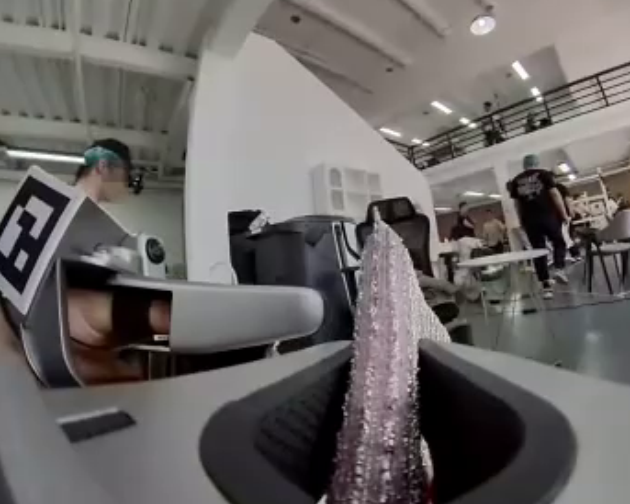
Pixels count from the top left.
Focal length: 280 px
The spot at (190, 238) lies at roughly 1.74 m from the camera.
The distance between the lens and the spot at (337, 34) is 4.55 m.
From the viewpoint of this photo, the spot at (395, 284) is 0.10 m away.
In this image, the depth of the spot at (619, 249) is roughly 1.61 m.
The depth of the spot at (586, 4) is 2.16 m.
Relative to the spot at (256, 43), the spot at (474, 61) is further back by 1.51 m.
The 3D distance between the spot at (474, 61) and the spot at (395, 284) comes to 6.70 m.
